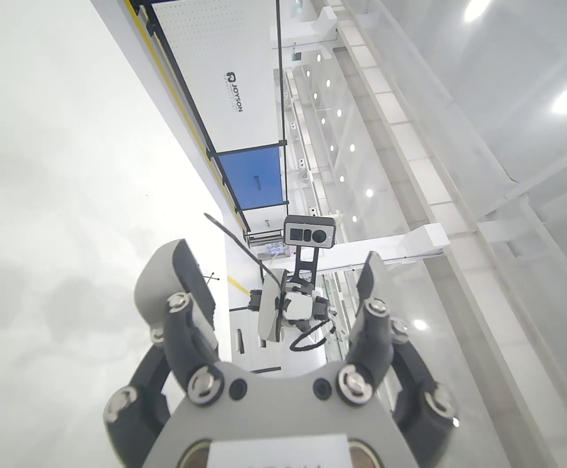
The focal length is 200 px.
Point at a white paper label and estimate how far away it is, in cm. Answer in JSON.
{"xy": [310, 450], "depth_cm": 4.6}
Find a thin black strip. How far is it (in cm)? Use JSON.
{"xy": [270, 207], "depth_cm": 317.1}
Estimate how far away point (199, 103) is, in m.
1.66
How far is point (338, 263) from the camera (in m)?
3.23
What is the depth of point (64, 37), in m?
0.21
